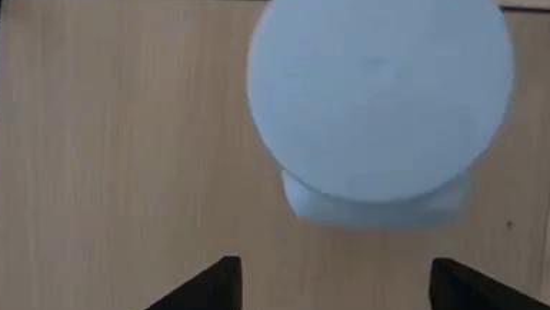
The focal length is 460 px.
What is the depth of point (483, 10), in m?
0.063
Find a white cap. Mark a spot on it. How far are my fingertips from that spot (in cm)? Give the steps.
Where the fingertips would meet: at (344, 284), depth ≈ 11.0 cm
White cap: at (382, 65), depth ≈ 6.5 cm
Ahead = object depth − fingertip depth = 6.5 − 11.0 = -4.5 cm
Right of the fingertips ≈ 0.1 cm
Down from the fingertips ≈ -3.9 cm
Total distance = √(ahead² + right² + down²) = √((-4.5)² + 0.1² + (-3.9)²) = 6.0 cm
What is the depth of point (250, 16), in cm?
15.4
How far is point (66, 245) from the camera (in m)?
0.165
